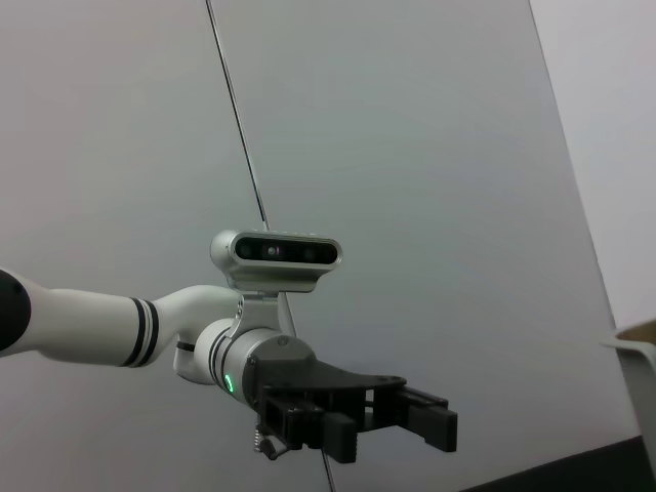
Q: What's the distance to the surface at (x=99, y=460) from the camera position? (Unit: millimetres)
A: Depth: 670 millimetres.
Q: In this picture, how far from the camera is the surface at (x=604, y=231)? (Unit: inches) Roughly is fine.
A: The surface at (x=604, y=231) sits about 31 inches away.
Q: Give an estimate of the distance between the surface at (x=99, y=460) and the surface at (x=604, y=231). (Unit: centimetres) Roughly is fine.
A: Roughly 65 centimetres in a straight line.
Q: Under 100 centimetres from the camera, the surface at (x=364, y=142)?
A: Yes
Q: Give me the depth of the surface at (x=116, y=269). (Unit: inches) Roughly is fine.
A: About 27 inches from the camera.
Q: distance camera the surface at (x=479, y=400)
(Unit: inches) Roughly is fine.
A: That's 30 inches.
